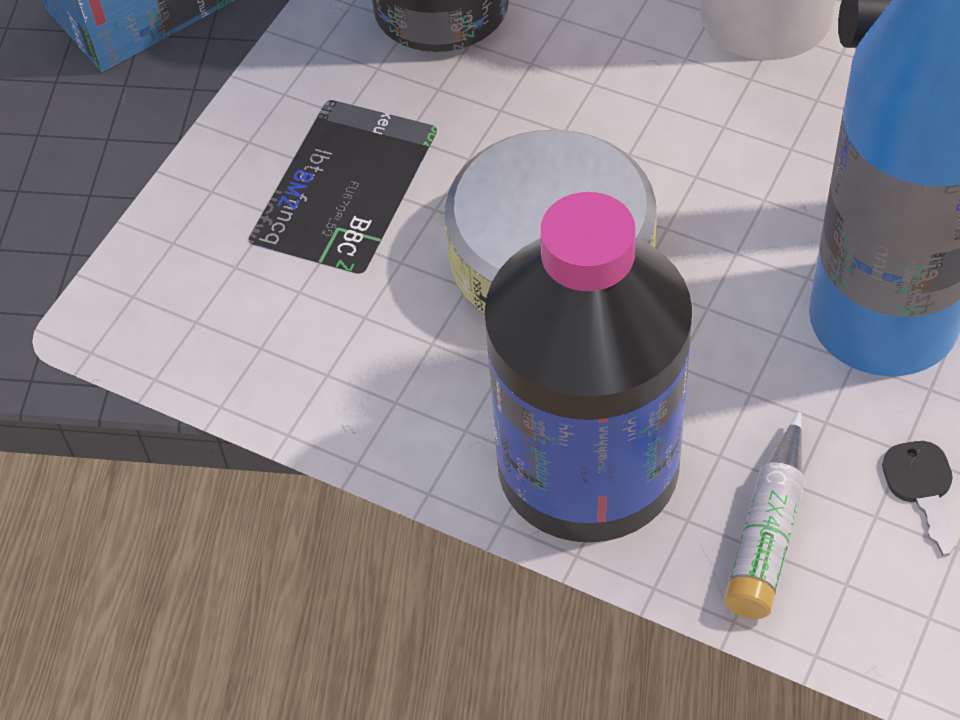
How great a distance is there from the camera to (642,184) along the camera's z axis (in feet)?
2.29

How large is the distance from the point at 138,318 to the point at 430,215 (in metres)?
0.13

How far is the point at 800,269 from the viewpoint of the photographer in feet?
2.34

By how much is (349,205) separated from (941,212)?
0.852ft

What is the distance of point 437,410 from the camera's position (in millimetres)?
683

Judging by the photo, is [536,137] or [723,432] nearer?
[723,432]

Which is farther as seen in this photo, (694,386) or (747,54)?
(747,54)

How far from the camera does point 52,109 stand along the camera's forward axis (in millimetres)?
786

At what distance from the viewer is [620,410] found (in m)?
0.57

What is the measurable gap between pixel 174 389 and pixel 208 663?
65.7 centimetres

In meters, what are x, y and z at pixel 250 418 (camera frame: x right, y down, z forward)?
(-0.090, 0.023, 0.685)

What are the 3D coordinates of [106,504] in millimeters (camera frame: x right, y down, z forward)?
(-299, 116, 1393)

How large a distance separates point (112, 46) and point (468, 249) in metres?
0.22

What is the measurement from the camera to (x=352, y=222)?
2.420 feet

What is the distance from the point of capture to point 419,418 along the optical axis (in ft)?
2.23

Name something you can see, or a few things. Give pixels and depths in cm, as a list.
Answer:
- card (343, 186): 74.9 cm
- bottle (588, 373): 56.2 cm

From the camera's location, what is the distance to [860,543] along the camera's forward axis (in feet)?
2.10

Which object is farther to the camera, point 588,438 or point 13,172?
point 13,172
